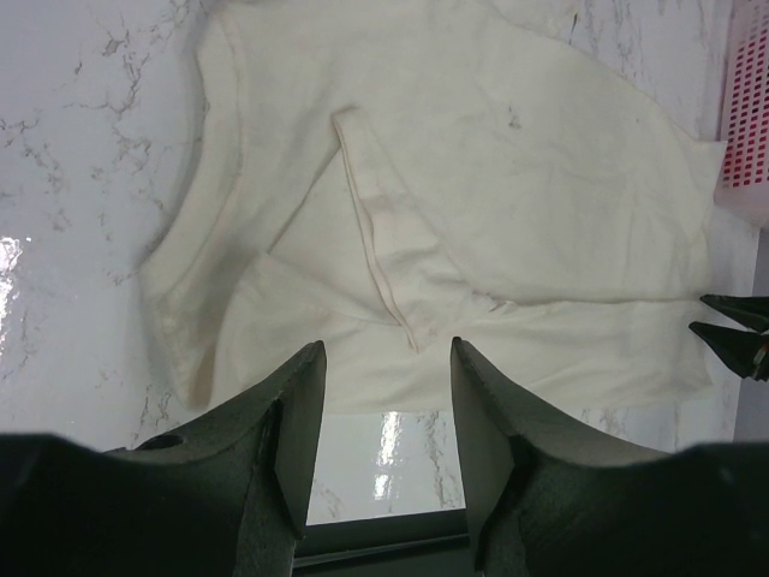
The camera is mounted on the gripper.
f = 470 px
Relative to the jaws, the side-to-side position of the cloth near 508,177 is 0.108 meters to the right.
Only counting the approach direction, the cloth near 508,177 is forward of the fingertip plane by 0.267 meters.
